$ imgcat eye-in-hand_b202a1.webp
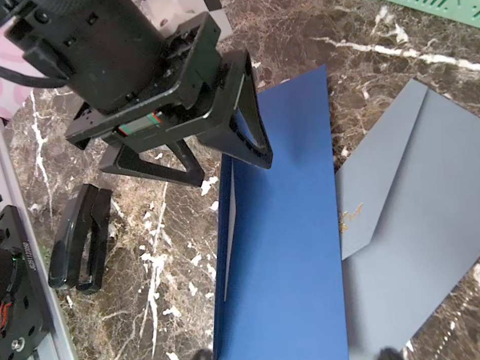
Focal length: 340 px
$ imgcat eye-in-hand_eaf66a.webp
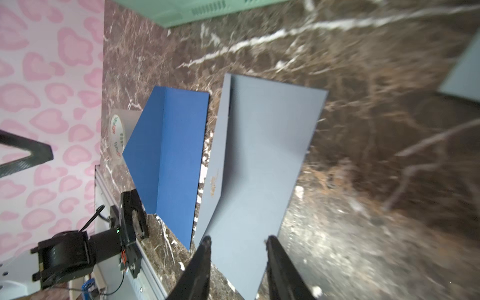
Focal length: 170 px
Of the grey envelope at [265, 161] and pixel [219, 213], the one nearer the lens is the grey envelope at [265, 161].
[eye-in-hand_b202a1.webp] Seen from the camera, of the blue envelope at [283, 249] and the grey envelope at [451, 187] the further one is the blue envelope.
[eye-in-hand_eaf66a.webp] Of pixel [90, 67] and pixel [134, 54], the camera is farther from pixel [90, 67].
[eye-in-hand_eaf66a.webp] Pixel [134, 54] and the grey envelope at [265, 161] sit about thirty-six centimetres from each other.
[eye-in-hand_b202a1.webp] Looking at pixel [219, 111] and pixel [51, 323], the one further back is pixel [51, 323].
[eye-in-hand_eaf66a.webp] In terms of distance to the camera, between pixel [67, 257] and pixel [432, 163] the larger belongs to pixel [67, 257].
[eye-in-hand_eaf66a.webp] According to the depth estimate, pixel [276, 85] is fifteen centimetres from the camera.
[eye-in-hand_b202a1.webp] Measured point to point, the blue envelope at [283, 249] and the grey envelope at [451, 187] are thirteen centimetres apart.
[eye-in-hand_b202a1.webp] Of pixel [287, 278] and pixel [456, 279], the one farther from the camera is pixel [287, 278].
